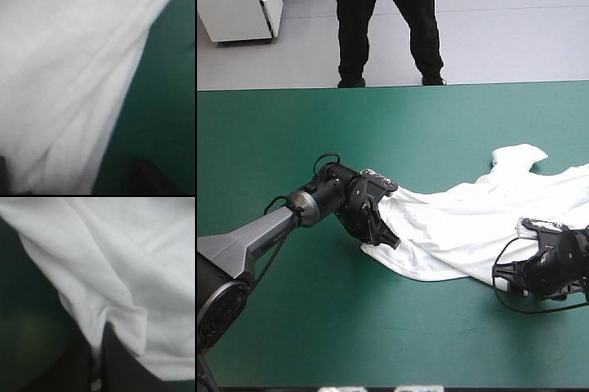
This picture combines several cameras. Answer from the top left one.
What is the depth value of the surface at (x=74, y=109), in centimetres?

11.3cm from the camera.

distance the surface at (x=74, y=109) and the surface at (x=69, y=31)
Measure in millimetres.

It's about 26mm.

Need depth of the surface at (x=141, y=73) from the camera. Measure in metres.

The depth is 0.114m.

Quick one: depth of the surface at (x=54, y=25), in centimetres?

It's roughly 10.6cm from the lens.

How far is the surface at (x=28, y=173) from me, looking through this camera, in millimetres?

Depth: 121mm.

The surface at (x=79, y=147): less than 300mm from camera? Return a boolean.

true

